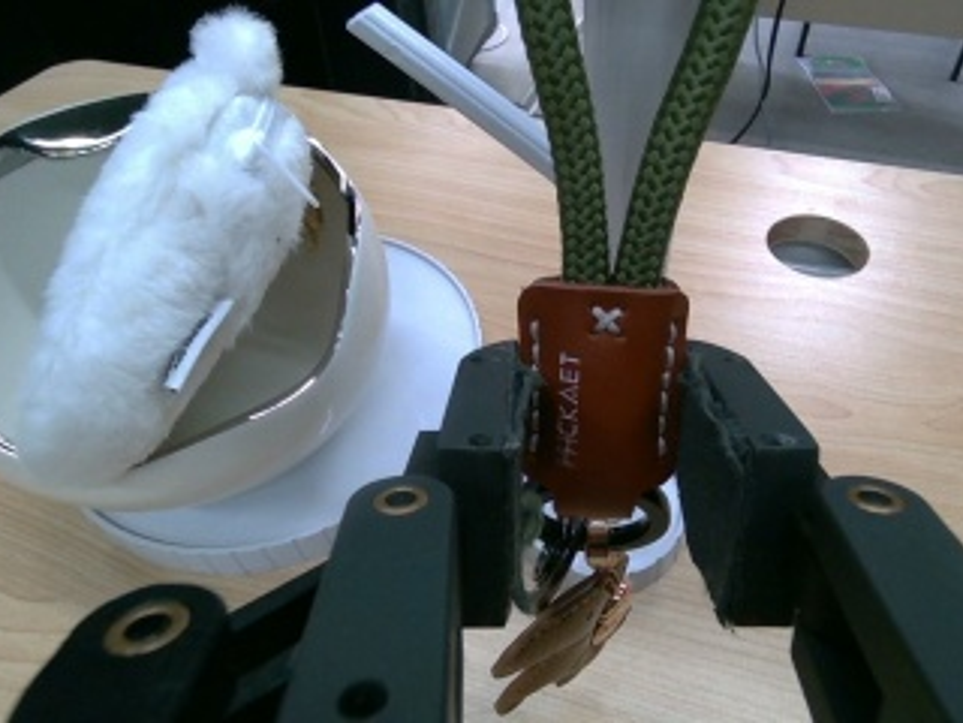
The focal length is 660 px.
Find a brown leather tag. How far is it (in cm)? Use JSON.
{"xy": [603, 332], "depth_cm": 8.2}
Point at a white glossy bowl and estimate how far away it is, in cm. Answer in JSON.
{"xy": [269, 405], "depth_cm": 18.1}
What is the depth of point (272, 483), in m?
0.231
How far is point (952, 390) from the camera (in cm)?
26.8
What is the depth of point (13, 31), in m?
0.943
